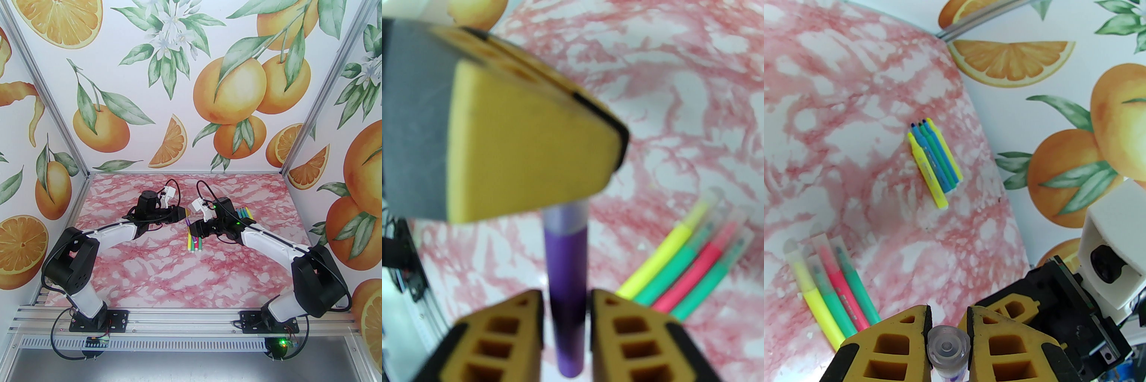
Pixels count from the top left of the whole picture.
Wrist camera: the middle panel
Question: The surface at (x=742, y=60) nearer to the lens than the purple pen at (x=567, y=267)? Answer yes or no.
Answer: No.

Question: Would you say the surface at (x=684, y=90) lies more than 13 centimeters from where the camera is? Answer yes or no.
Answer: Yes.

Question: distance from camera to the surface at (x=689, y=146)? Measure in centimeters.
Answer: The camera is 20.6 centimeters from the surface at (x=689, y=146).

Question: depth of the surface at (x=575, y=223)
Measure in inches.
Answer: Somewhere near 3.0 inches.

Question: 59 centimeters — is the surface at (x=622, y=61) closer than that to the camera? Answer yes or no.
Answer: Yes.

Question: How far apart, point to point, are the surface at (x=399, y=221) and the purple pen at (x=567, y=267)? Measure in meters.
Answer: Roughly 0.533 meters in a straight line.

